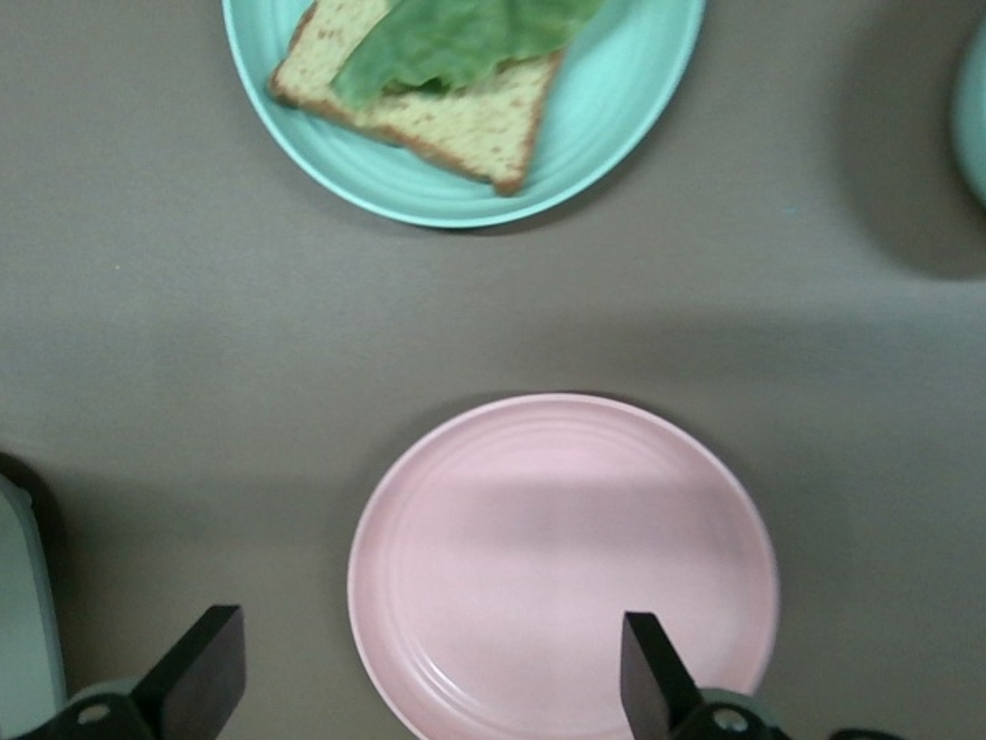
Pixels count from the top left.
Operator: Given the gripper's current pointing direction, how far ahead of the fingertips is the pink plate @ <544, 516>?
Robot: 15.2 centimeters
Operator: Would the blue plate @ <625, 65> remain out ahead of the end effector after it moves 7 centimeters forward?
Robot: yes
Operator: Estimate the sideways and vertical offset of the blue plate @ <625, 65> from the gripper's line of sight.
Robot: 7.5 centimeters right, 19.7 centimeters up
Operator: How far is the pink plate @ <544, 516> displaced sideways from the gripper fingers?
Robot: 4.5 centimeters right
